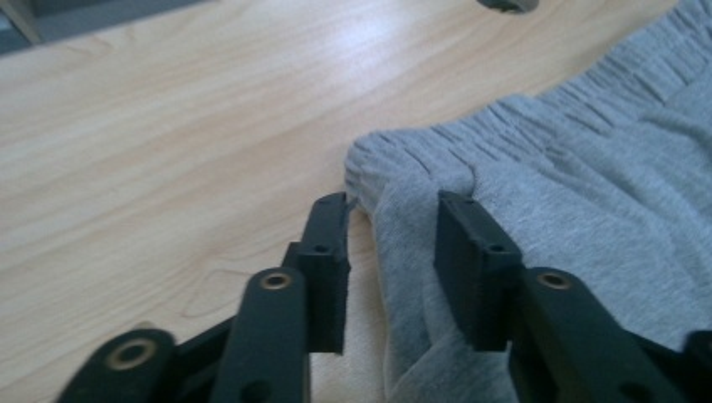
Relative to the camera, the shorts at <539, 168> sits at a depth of 152mm.
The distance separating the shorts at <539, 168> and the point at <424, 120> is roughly 64mm.
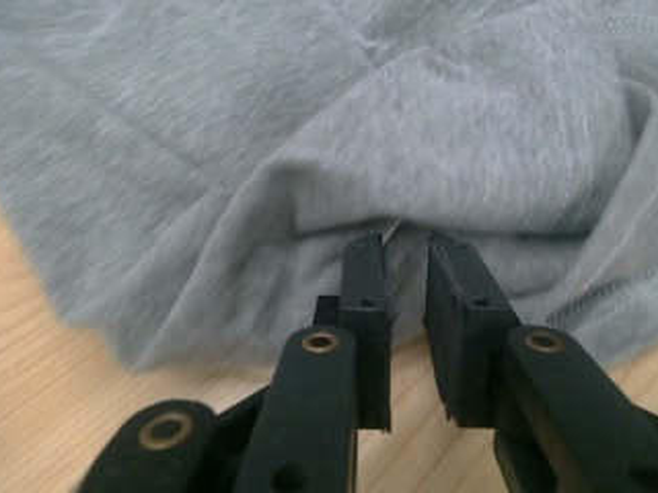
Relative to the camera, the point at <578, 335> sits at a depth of 104mm.
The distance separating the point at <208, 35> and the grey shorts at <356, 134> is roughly 78mm.
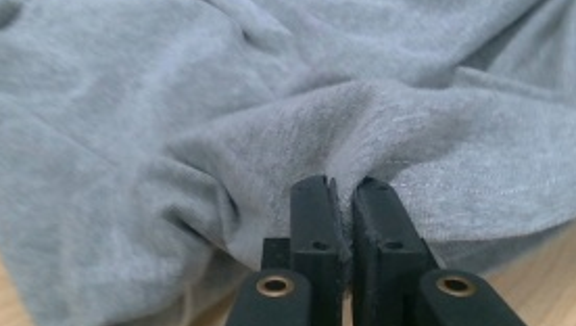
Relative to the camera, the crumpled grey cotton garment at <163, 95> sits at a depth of 185mm.
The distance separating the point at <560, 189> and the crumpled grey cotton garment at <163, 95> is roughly 146mm.
